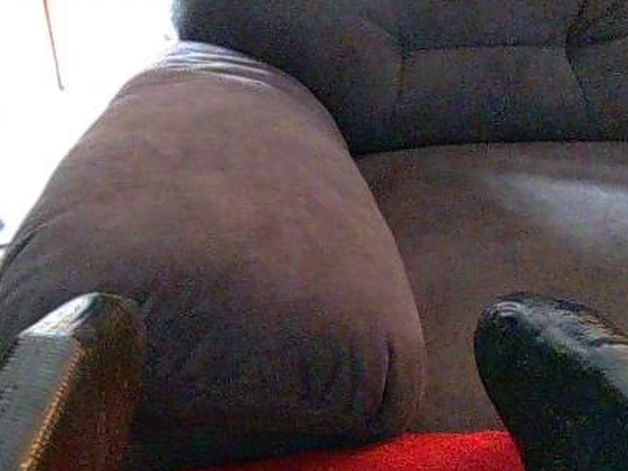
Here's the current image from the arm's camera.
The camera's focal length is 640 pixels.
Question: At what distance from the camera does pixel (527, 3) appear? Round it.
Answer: Roughly 84 centimeters

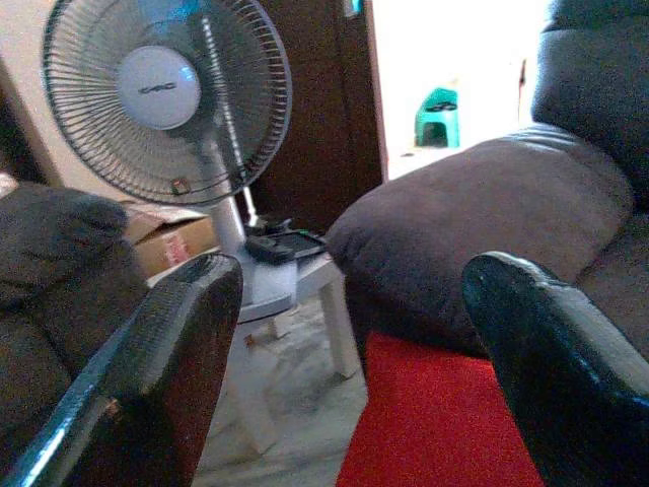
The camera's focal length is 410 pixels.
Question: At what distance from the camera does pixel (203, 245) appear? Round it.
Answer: Roughly 106 centimeters

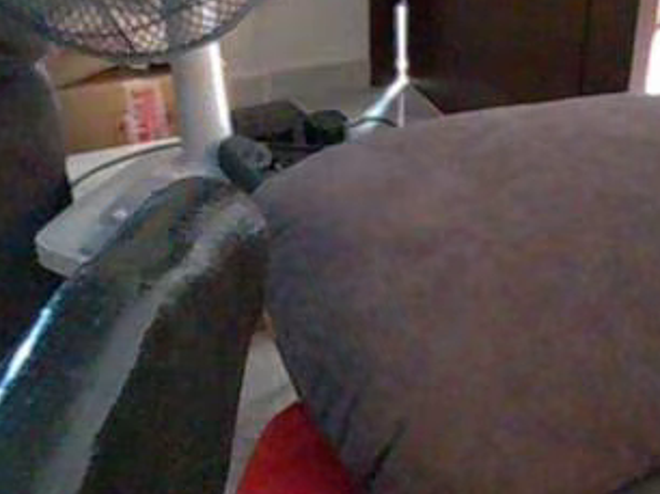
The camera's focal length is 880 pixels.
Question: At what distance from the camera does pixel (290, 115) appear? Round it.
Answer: Roughly 109 centimeters

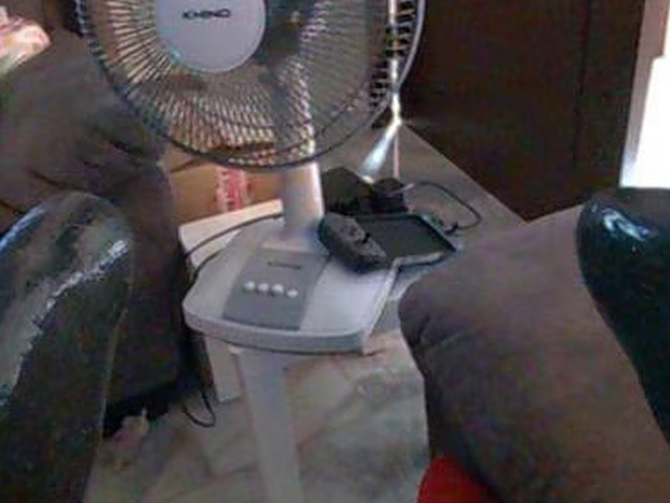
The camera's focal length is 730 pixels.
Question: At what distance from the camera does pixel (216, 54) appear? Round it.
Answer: Roughly 62 centimeters

